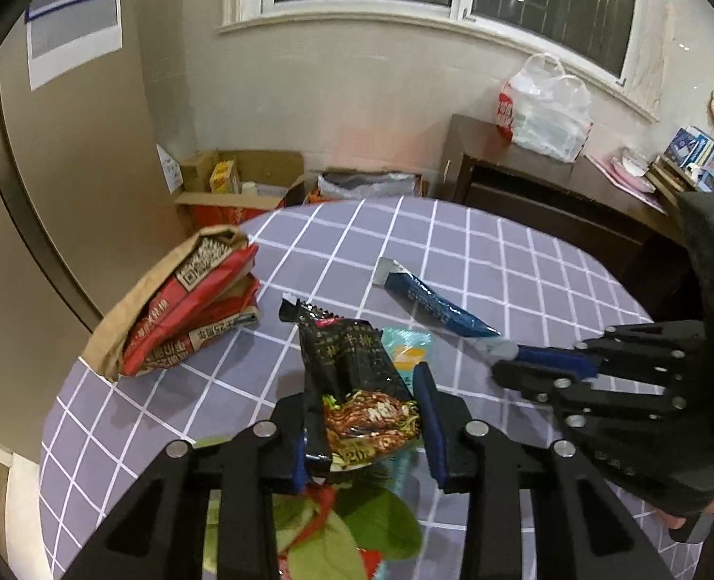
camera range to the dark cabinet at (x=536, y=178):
53.1 centimeters
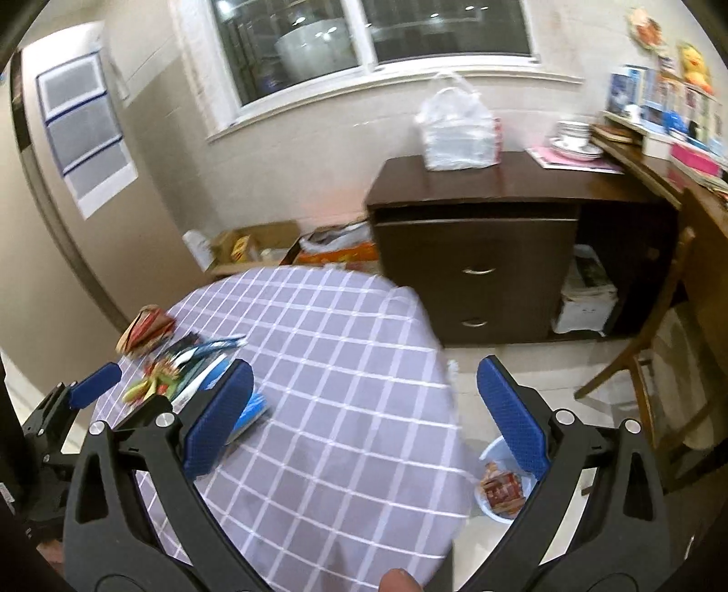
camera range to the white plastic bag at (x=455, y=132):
70.2 centimeters
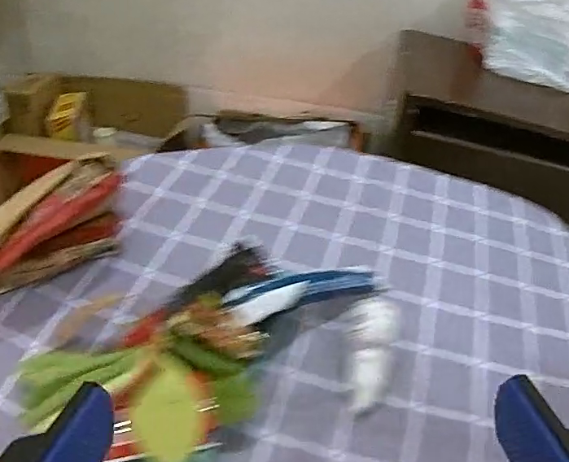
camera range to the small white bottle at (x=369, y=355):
23.8 centimeters
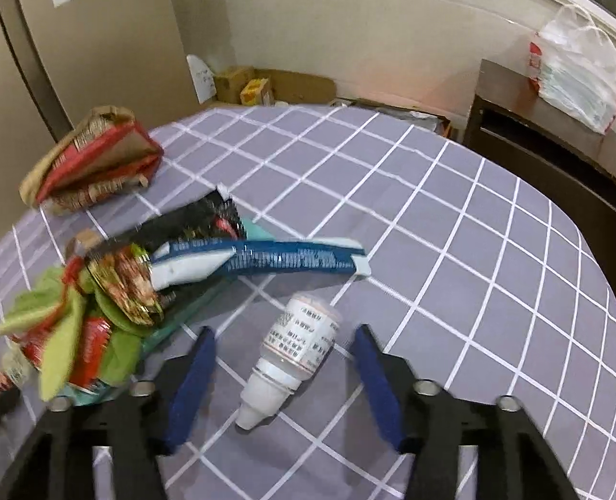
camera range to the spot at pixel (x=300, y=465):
9.5 centimeters
